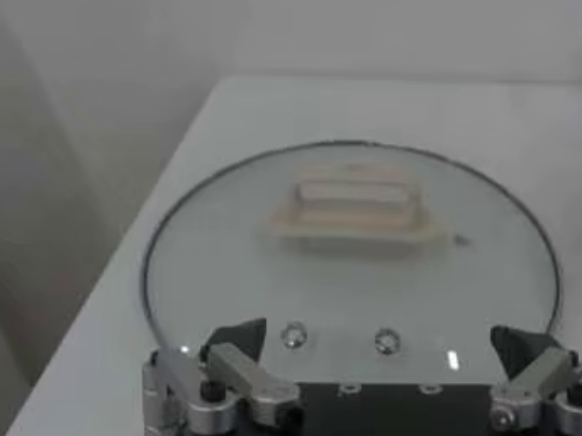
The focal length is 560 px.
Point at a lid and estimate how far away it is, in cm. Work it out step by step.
Position in the image: (353, 241)
Opposite edges: (146, 262), (555, 262)
Size in pixels = 555 - 146 = 409 px
Physical size ≈ 27.6 cm
Distance from the camera = focal length × physical size / size in pixels = 560 × 27.6 / 409 = 37.8 cm
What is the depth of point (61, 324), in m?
0.866
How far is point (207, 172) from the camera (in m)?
0.457
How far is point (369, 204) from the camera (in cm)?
35.4
